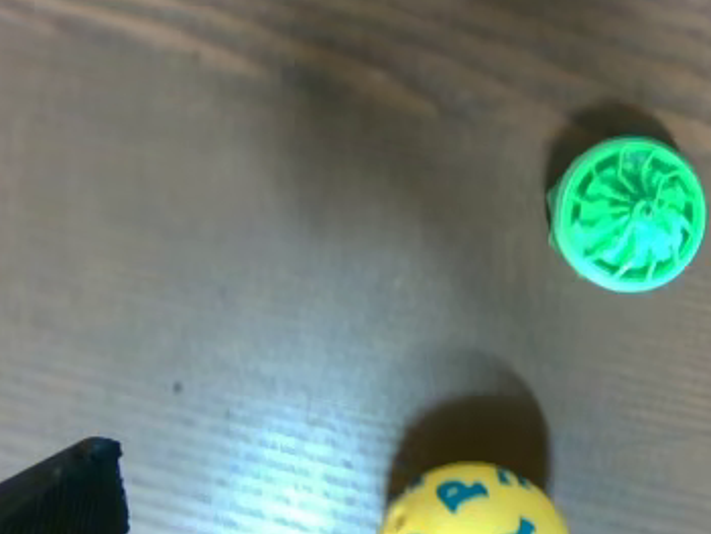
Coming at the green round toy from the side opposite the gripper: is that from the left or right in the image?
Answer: right
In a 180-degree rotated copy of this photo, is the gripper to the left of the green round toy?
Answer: no
